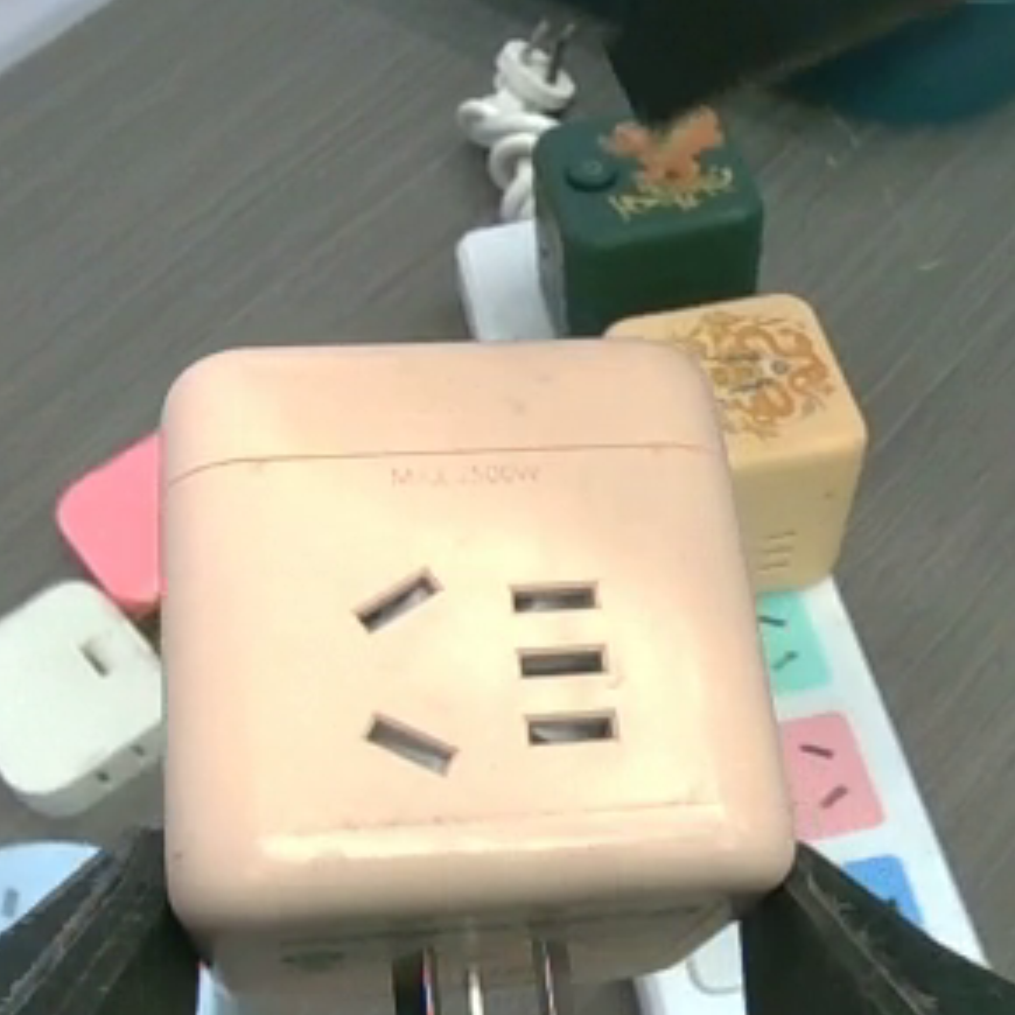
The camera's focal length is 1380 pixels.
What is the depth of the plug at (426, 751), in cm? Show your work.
True size ~ 5.4 cm
Edges: (167, 757), (776, 743)
Size in the image = sqrt((776 - 167)**2 + (757 - 743)**2) = 609 px
Distance from the camera = focal length * true size / size in the image = 1380 * 5.4 / 609 = 12.2 cm
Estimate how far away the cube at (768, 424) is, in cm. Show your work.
True size ~ 7.1 cm
Edges: (702, 307), (839, 547)
Size in the image = sqrt((839 - 702)**2 + (547 - 307)**2) = 276 px
Distance from the camera = focal length * true size / size in the image = 1380 * 7.1 / 276 = 35.5 cm
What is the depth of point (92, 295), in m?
0.512
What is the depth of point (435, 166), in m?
0.530
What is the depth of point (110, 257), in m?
0.522
